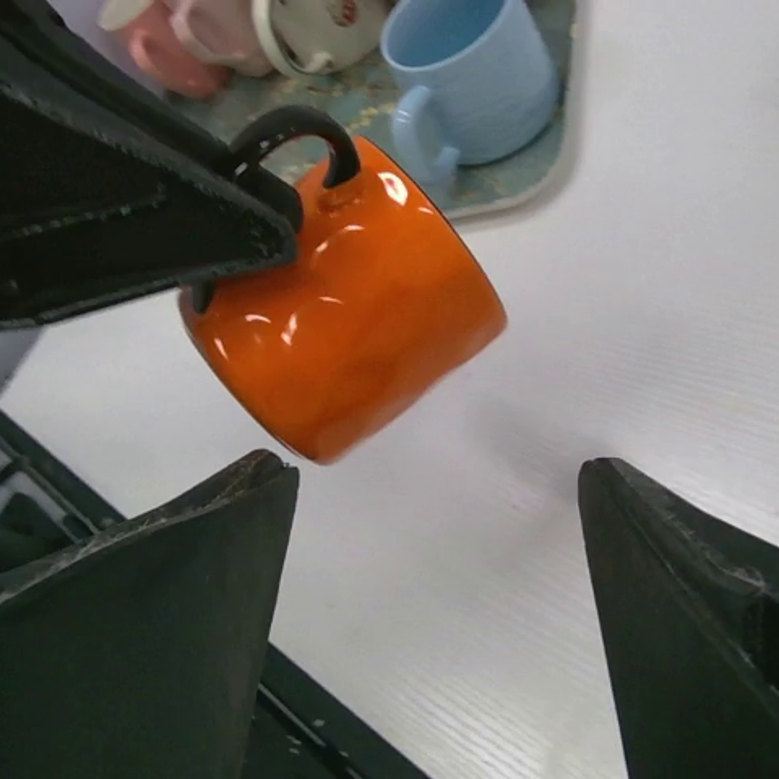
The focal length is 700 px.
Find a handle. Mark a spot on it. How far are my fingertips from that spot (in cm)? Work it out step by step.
Where the fingertips would meet: pixel (435, 472), depth ≈ 14.9 cm
Handle: pixel (416, 133), depth ≈ 42.9 cm
Ahead = object depth − fingertip depth = 42.9 − 14.9 = 28.0 cm
Right of the fingertips ≈ -1.7 cm
Down from the fingertips ≈ -17.3 cm
Straight-line distance = √(ahead² + right² + down²) = √(28.0² + (-1.7)² + (-17.3)²) = 33.0 cm
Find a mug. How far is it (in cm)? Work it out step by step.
Position in the image: (330, 336)
Opposite edges: (207, 361), (422, 193)
Apparent span = √((422 − 207)² + (361 − 193)²) = 273 px
True span ≈ 8.2 cm
Distance = focal length × true span ÷ apparent span = 700 × 8.2 ÷ 273 = 21.0 cm
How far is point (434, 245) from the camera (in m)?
0.212
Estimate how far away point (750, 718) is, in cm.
7.1
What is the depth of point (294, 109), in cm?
19.1
